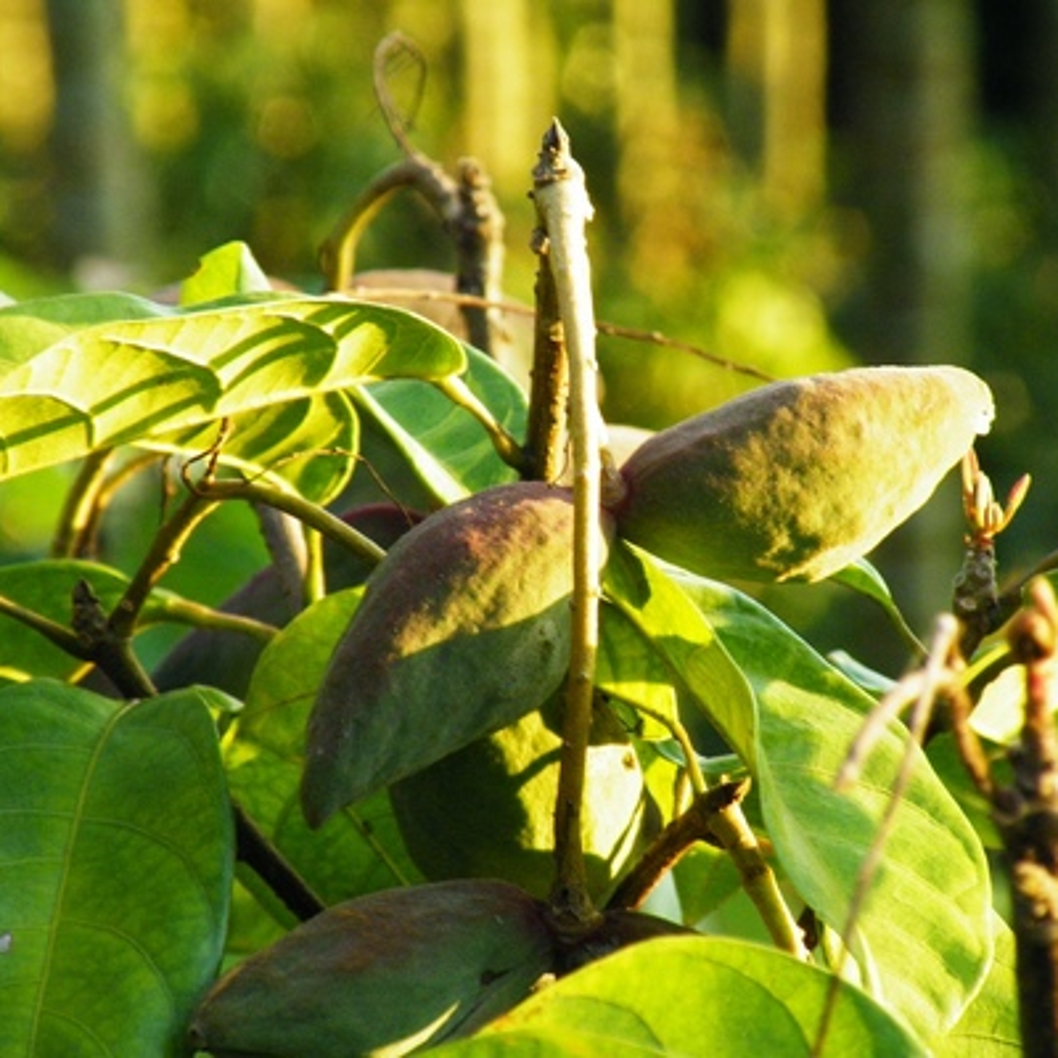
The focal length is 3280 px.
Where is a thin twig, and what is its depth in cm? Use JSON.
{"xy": [591, 543], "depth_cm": 59.0}
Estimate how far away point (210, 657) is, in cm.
74.9
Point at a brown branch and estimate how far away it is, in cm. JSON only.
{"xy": [675, 845], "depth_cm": 62.9}
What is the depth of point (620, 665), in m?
0.64
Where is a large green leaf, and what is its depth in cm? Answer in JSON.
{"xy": [805, 802], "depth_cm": 61.8}
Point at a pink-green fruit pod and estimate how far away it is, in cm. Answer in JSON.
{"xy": [800, 472], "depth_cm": 60.8}
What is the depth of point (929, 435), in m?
0.62
